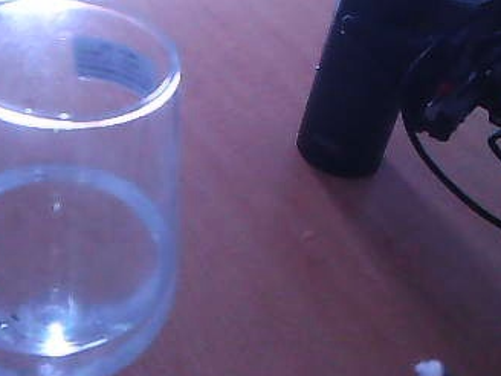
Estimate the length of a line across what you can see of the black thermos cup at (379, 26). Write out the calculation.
Physical size ~ 5.8 cm
Opposite edges: (336, 12), (426, 41)
Size in pixels = sqrt((426 - 336)**2 + (41 - 12)**2) = 95 px
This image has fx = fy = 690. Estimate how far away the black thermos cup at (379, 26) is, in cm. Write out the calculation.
Distance from the camera = focal length * physical size / size in pixels = 690 * 5.8 / 95 = 42.1 cm
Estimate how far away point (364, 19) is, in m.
0.425
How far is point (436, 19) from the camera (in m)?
0.416
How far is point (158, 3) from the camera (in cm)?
66.2
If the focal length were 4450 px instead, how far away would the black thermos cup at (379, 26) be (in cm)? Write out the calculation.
Distance from the camera = focal length * physical size / size in pixels = 4450 * 5.8 / 95 = 271.7 cm
